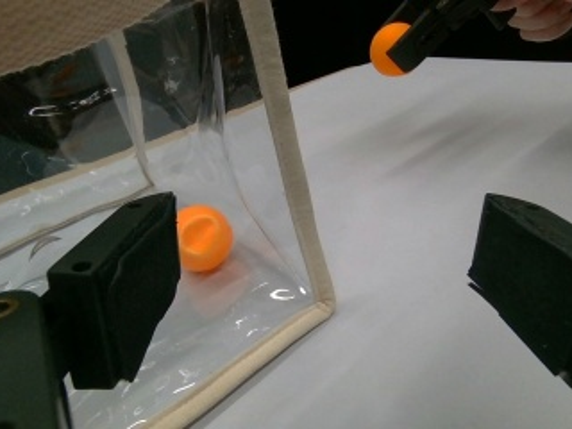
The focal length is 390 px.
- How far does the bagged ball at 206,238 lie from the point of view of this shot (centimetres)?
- Maybe 23.2 cm.
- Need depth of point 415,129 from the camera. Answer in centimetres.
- It's 39.7 cm away.
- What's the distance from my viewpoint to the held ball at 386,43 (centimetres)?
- Close to 29.4 cm.
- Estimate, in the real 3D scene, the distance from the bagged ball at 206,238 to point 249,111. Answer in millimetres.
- Roughly 92 mm.
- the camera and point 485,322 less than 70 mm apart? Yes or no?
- no
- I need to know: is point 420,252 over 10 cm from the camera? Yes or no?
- yes
